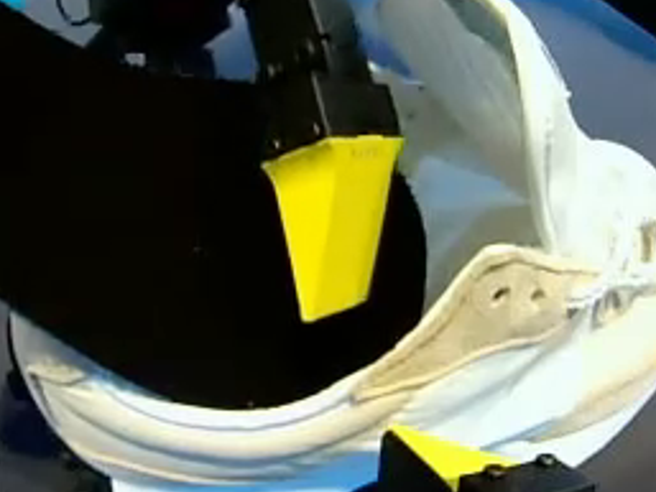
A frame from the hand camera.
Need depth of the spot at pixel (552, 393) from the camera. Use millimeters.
149mm.
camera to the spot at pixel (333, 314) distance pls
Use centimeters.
13cm.
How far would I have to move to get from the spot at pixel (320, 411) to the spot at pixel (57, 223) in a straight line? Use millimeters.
72mm.
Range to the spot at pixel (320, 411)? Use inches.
5in.
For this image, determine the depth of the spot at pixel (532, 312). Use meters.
0.12m.
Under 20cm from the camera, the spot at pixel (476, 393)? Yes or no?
Yes.
